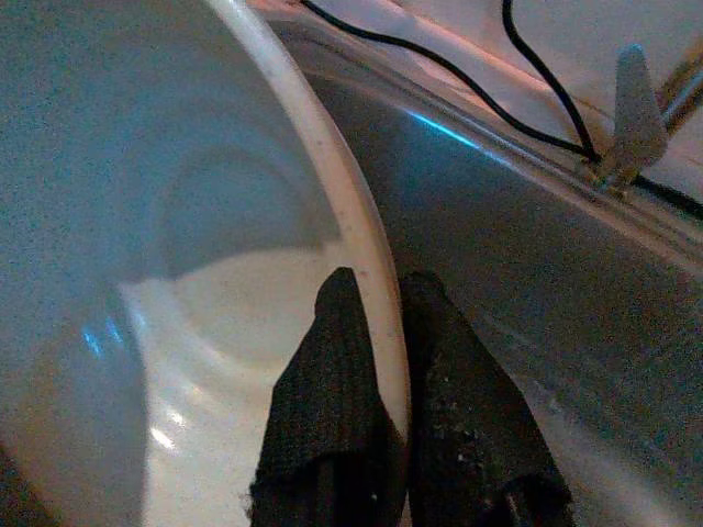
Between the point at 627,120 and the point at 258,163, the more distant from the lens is the point at 627,120.
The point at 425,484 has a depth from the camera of 6.0 cm.
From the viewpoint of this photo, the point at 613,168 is 29.6 cm away.
